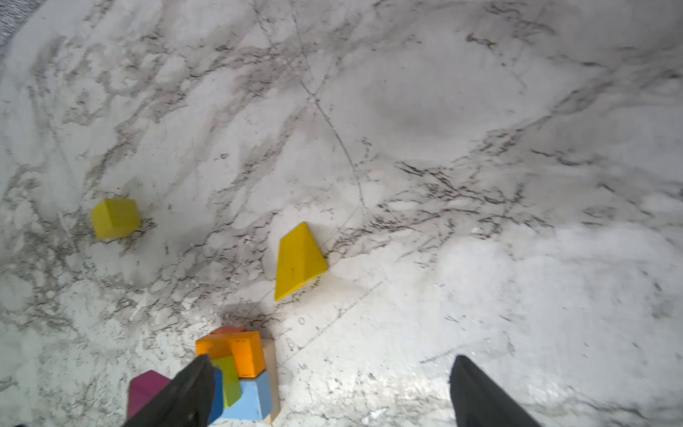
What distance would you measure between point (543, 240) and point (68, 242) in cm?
50.8

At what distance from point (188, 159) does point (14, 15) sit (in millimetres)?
421

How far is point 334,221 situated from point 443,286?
8.8cm

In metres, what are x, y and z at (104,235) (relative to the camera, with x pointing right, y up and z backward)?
(-0.245, -0.021, -0.278)

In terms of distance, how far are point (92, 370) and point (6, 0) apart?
510 millimetres

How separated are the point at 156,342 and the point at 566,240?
14.53 inches

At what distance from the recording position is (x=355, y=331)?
0.208 meters

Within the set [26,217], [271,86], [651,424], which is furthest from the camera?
[26,217]

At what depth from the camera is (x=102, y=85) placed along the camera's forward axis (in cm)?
31.6

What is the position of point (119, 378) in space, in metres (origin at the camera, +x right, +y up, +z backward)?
(-0.260, -0.181, -0.313)

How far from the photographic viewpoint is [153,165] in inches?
11.27

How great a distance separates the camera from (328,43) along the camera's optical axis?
0.213 m

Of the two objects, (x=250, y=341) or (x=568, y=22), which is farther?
(x=250, y=341)

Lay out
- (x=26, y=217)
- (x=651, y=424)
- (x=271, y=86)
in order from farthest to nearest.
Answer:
1. (x=26, y=217)
2. (x=271, y=86)
3. (x=651, y=424)

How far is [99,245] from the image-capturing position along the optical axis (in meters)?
0.323

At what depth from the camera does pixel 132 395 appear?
6.53 inches

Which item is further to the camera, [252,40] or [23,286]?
[23,286]

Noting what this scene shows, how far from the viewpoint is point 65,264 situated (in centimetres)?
35.1

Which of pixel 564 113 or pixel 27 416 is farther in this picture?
pixel 27 416

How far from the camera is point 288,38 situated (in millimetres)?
226

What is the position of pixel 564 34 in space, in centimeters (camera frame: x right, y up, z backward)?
(12.6, 9.5, -16.1)

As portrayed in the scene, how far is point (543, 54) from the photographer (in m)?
0.165

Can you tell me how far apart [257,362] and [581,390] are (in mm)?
209
